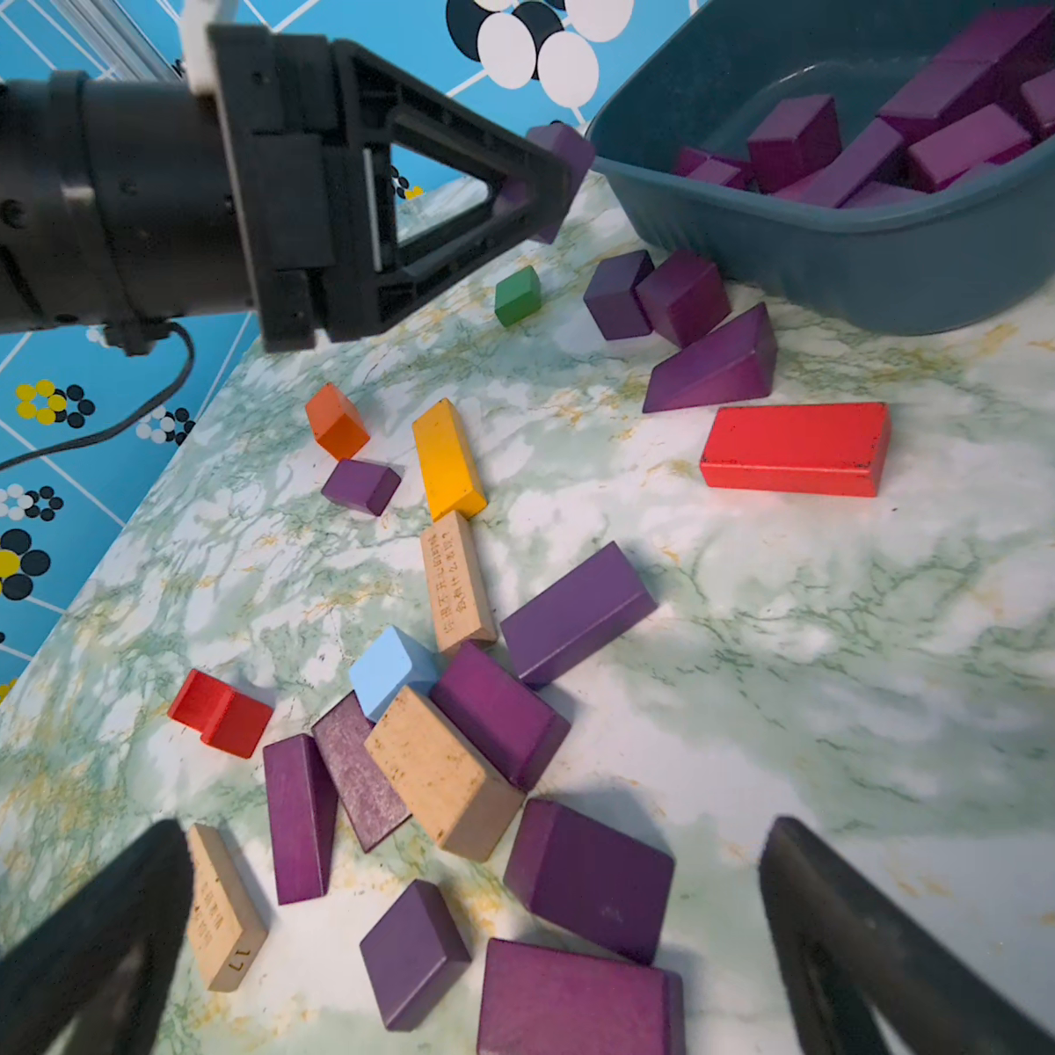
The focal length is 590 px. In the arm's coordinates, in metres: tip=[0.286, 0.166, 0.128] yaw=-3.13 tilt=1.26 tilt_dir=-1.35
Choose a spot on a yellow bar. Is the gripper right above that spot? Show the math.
Yellow bar: pixel (440, 445)
Where the gripper would land: (682, 960)
Offset right in the picture ≈ -0.080 m
Offset up in the picture ≈ 0.237 m
Picture right, in the arm's axes = (cos(yaw), sin(yaw)) = (cos(-3.13), sin(-3.13)) = (-1.000, -0.012)
Picture up, in the arm's axes = (-sin(yaw), cos(yaw)) = (0.012, -1.000)
Move = offset right × picture right + offset up × picture up = -0.080 × (-1.000, -0.012) + 0.237 × (0.012, -1.000) = (0.083, -0.236) m
Target = tip + move = (0.286, 0.166) + (0.083, -0.236) = (0.369, -0.070) m
Distance to move = √(0.083² + (-0.236)²) = 0.250 m
Lined up (within 0.02 m)? 0.250 ≥ 0.02, so no
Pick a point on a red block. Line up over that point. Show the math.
Red block: pixel (774, 448)
Where the gripper would land: (682, 960)
Offset right in the picture ≈ 0.075 m
Offset up in the picture ≈ 0.142 m
Picture right, in the arm's axes = (cos(yaw), sin(yaw)) = (cos(-3.13), sin(-3.13)) = (-1.000, -0.012)
Picture up, in the arm's axes = (-sin(yaw), cos(yaw)) = (0.012, -1.000)
Move = offset right × picture right + offset up × picture up = 0.075 × (-1.000, -0.012) + 0.142 × (0.012, -1.000) = (-0.073, -0.143) m
Target = tip + move = (0.286, 0.166) + (-0.073, -0.143) = (0.213, 0.023) m
Distance to move = √((-0.073)² + (-0.143)²) = 0.161 m
Already lined up (within 0.02 m)? 0.161 ≥ 0.02, so no
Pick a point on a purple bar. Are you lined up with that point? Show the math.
Purple bar: pixel (599, 602)
Where the gripper would land: (682, 960)
Offset right in the picture ≈ -0.003 m
Offset up in the picture ≈ 0.107 m
Picture right, in the arm's axes = (cos(yaw), sin(yaw)) = (cos(-3.13), sin(-3.13)) = (-1.000, -0.012)
Picture up, in the arm's axes = (-sin(yaw), cos(yaw)) = (0.012, -1.000)
Move = offset right × picture right + offset up × picture up = -0.003 × (-1.000, -0.012) + 0.107 × (0.012, -1.000) = (0.004, -0.107) m
Target = tip + move = (0.286, 0.166) + (0.004, -0.107) = (0.290, 0.059) m
Distance to move = √(0.004² + (-0.107)²) = 0.107 m
Lined up (within 0.02 m)? 0.107 ≥ 0.02, so no
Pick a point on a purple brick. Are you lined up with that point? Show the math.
Purple brick: pixel (418, 957)
Where the gripper would land: (682, 960)
Offset right in the picture ≈ -0.084 m
Offset up in the picture ≈ 0.004 m
Picture right, in the arm's axes = (cos(yaw), sin(yaw)) = (cos(-3.13), sin(-3.13)) = (-1.000, -0.012)
Picture up, in the arm's axes = (-sin(yaw), cos(yaw)) = (0.012, -1.000)
Move = offset right × picture right + offset up × picture up = -0.084 × (-1.000, -0.012) + 0.004 × (0.012, -1.000) = (0.084, -0.003) m
Target = tip + move = (0.286, 0.166) + (0.084, -0.003) = (0.370, 0.163) m
Distance to move = √(0.084² + (-0.003)²) = 0.084 m
Lined up (within 0.02 m)? 0.084 ≥ 0.02, so no
